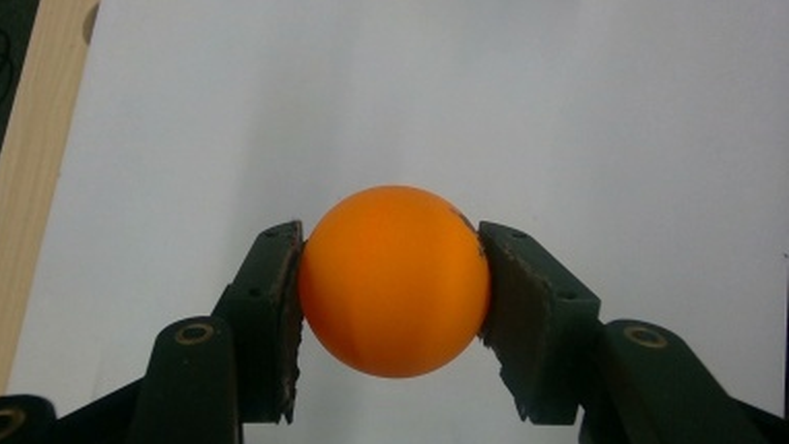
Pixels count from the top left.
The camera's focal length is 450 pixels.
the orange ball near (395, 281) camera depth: 7.6 centimetres
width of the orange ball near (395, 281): 3.5 centimetres
